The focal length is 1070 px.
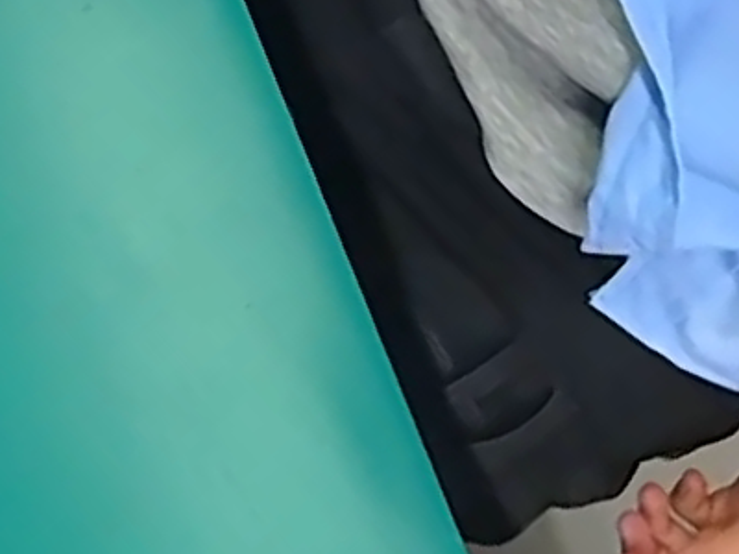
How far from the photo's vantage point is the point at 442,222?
0.454m

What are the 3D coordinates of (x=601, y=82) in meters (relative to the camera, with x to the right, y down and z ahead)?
(0.076, -0.065, 0.351)

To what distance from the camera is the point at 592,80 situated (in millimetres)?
352

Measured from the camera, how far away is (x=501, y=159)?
405 millimetres

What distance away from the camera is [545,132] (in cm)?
39.6

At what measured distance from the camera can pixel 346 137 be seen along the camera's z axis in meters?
0.466

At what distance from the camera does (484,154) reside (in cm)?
41.0

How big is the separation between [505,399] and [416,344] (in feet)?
0.134

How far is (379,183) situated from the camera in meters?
0.459

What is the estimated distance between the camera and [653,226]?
0.350 metres

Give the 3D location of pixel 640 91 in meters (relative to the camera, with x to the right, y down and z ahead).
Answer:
(0.087, -0.061, 0.342)

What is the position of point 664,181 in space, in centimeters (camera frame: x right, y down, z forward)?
(9.4, -3.1, 34.3)

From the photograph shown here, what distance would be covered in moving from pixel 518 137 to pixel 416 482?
152 mm

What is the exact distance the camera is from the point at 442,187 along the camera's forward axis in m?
0.459
